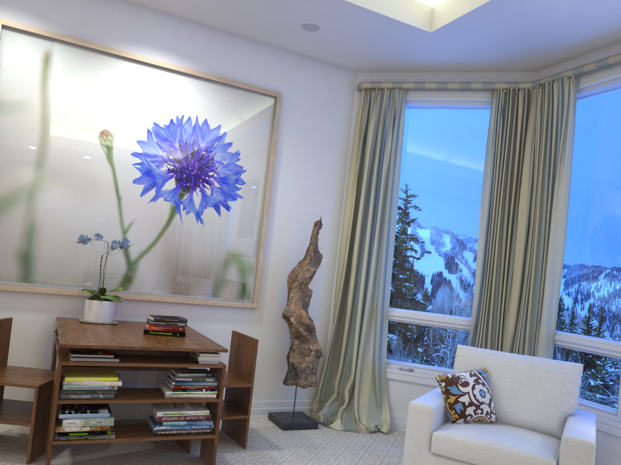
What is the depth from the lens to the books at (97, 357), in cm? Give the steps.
Edge pixels: (70, 357), (118, 357)
Real size across the line of sight: about 22.0 cm
Size in pixels = 118 - 70 = 48 px
Focal length: about 540 px
Depth = focal length * real size / size in pixels = 540 * 22.0 / 48 = 247.5 cm
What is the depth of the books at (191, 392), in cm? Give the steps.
Edge pixels: (159, 387), (217, 394)
Real size across the line of sight: about 28.6 cm
Size in pixels = sqrt((217 - 159)^2 + (394 - 387)^2) = 58 px
Depth = focal length * real size / size in pixels = 540 * 28.6 / 58 = 266.3 cm
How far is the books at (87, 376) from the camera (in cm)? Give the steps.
Edge pixels: (62, 375), (120, 375)
Real size across the line of sight: about 26.3 cm
Size in pixels = 120 - 62 = 58 px
Depth = focal length * real size / size in pixels = 540 * 26.3 / 58 = 244.9 cm
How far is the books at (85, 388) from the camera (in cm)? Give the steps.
Edge pixels: (59, 387), (117, 391)
Real size across the line of sight: about 25.9 cm
Size in pixels = sqrt((117 - 59)^2 + (391 - 387)^2) = 58 px
Depth = focal length * real size / size in pixels = 540 * 25.9 / 58 = 241.1 cm
